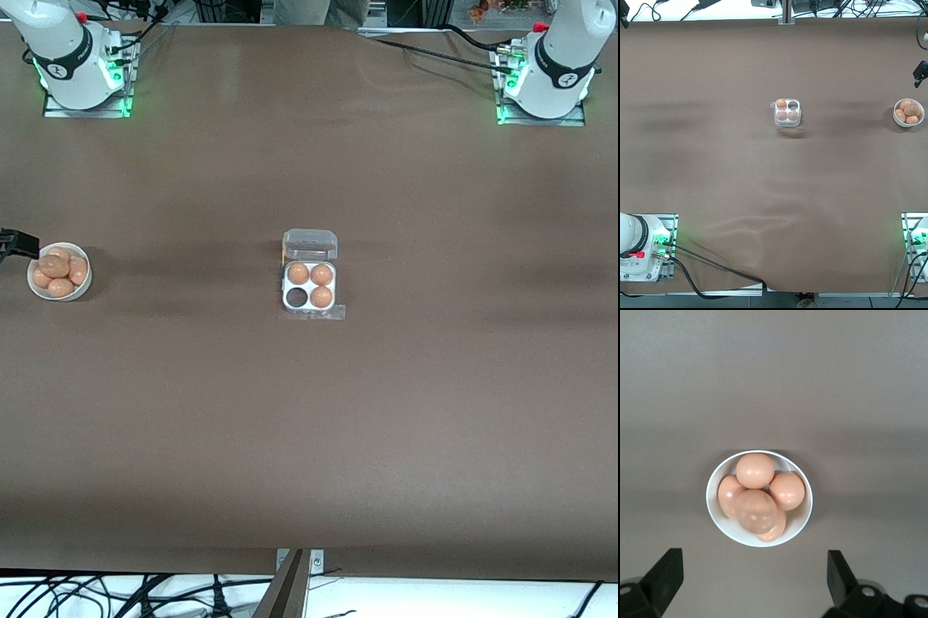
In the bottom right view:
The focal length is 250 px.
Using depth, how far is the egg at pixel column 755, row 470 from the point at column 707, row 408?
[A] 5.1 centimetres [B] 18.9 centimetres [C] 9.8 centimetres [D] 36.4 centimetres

C

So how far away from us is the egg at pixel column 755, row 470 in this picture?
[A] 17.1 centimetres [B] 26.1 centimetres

B

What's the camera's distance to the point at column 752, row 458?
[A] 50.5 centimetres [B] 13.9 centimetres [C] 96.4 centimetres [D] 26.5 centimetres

D

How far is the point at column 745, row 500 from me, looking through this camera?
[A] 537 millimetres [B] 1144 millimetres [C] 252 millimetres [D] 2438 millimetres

C

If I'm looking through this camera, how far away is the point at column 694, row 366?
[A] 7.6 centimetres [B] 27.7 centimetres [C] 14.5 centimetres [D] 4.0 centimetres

B

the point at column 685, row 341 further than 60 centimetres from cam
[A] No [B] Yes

A

